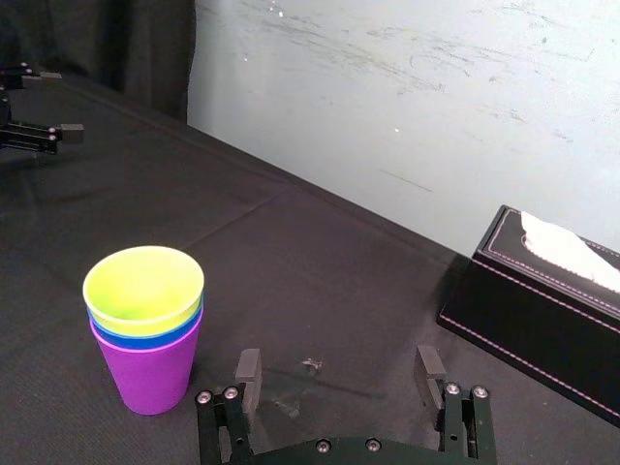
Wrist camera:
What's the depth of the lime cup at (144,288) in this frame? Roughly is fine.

~24 cm.

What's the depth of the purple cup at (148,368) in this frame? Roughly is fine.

~22 cm.

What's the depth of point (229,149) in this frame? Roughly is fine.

~63 cm.

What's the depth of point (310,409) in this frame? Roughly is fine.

~29 cm.

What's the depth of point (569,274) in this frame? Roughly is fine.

~33 cm.

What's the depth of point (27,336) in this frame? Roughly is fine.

~29 cm.

